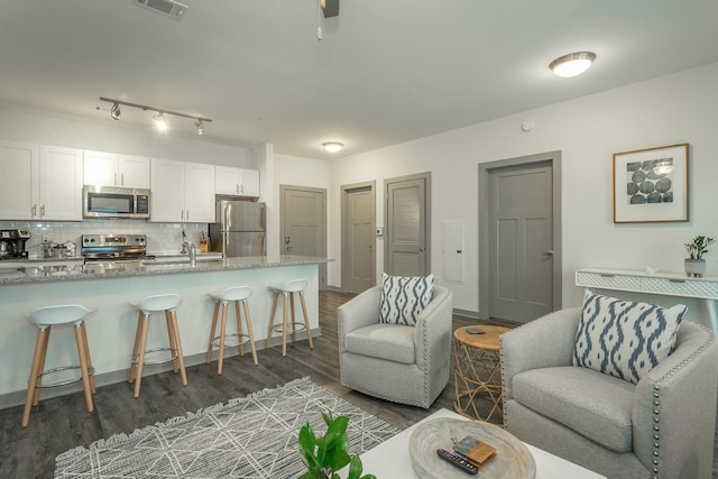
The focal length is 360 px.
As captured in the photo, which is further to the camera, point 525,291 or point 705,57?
point 525,291

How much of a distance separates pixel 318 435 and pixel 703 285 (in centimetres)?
330

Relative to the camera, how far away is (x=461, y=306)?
5145mm

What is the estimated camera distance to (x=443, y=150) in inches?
210

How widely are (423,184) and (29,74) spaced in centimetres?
469

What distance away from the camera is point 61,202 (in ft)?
14.3

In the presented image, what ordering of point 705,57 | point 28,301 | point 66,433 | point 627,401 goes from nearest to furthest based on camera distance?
point 627,401 → point 66,433 → point 28,301 → point 705,57

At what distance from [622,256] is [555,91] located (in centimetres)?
186

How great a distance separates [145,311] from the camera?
2.71 metres

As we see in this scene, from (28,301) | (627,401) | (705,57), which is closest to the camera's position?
(627,401)

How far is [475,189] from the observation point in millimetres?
4945

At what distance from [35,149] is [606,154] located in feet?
20.9

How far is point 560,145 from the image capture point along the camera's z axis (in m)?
4.14

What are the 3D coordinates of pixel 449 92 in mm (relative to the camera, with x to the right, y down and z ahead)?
(962, -1565, 3820)

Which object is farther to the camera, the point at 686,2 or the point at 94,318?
the point at 94,318

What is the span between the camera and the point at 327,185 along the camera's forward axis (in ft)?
24.0

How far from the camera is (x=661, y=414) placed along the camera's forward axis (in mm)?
1357

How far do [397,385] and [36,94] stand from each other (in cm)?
467

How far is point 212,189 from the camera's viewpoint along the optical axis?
550 centimetres

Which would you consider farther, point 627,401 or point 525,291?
point 525,291

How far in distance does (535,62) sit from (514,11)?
873 mm

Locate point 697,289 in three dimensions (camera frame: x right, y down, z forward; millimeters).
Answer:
(2825, 422, 2996)

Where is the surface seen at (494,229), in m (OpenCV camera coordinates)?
(1.83, -0.14, 4.85)
